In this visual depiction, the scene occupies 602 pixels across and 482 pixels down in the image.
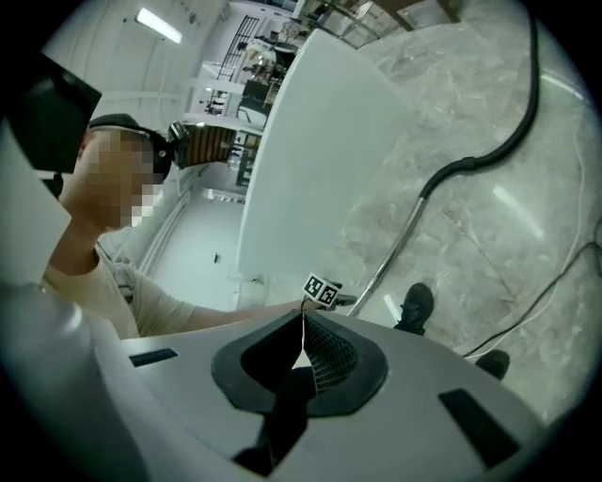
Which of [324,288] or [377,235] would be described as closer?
[324,288]

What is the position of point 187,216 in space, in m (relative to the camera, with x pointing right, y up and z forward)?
(-3.354, 0.692, 3.484)

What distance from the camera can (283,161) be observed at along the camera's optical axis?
1.789ft

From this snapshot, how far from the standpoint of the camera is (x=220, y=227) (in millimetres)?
3773

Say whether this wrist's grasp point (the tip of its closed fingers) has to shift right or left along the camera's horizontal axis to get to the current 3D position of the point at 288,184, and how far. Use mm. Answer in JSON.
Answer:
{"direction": "left", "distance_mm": 59}

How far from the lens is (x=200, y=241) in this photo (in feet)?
10.695

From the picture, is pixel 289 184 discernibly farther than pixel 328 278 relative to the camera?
No

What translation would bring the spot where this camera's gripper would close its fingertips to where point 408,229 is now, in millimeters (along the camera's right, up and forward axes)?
(418, 98, 374)

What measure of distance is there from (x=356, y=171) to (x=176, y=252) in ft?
13.074

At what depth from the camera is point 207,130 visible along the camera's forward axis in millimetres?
3032

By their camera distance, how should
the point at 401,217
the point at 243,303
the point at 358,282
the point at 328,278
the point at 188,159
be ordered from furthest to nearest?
the point at 188,159
the point at 243,303
the point at 328,278
the point at 358,282
the point at 401,217

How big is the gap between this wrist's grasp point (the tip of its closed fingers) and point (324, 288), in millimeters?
302

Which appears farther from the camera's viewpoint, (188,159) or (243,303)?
(188,159)

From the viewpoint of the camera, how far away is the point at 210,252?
10.480 feet

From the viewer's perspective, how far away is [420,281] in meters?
0.425

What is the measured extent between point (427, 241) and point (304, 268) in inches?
34.37

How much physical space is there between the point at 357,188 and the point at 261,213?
0.523 m

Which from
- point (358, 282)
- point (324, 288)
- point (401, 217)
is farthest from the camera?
point (358, 282)

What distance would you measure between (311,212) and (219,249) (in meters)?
3.403

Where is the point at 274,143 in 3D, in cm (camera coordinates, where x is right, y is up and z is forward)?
(-11.0, 37.6, 48.7)

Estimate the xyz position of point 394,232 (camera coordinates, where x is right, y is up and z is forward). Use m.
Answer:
(0.395, 0.033, 0.554)

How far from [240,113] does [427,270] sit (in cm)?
458.6

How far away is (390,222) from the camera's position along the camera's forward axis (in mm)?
575

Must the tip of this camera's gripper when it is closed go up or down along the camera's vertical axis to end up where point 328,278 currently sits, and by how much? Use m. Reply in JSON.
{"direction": "down", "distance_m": 0.197}

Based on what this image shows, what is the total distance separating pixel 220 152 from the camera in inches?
155.31

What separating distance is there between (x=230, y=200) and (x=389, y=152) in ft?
16.244

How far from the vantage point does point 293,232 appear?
837 mm
